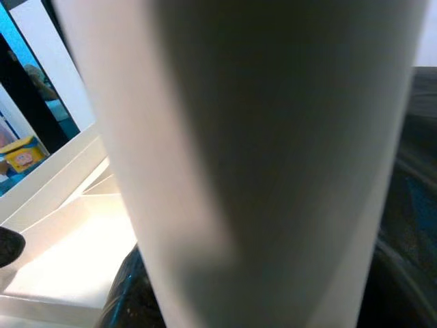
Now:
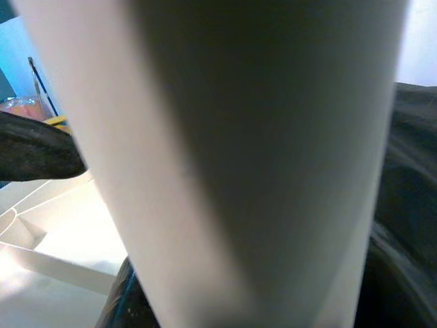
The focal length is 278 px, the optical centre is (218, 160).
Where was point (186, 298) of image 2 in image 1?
out of view
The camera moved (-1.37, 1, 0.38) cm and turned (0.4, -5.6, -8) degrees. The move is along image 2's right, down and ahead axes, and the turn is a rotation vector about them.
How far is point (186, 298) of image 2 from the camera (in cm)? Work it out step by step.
In image 1: out of view, so can't triangulate
Depth by eye: about 6.0 cm
